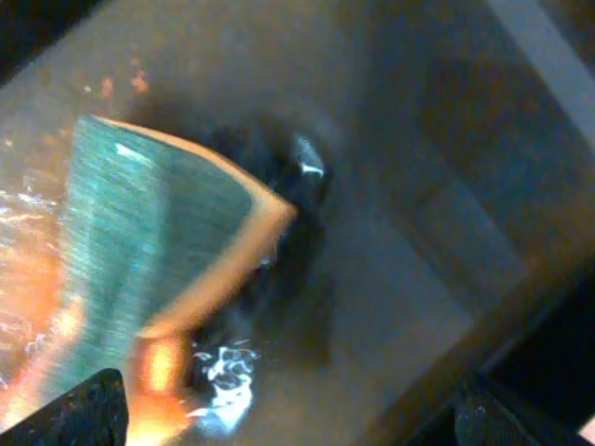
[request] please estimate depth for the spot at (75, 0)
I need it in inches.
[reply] The camera is 5.1 in from the spot at (75, 0).
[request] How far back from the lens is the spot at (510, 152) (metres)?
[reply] It's 0.162 m away.
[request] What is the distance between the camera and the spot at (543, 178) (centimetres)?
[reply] About 16.4 cm.
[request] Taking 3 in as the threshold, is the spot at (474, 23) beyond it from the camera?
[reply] Yes.
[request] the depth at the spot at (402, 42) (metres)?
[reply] About 0.154 m.
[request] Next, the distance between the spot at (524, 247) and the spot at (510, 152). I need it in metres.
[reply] roughly 0.034 m
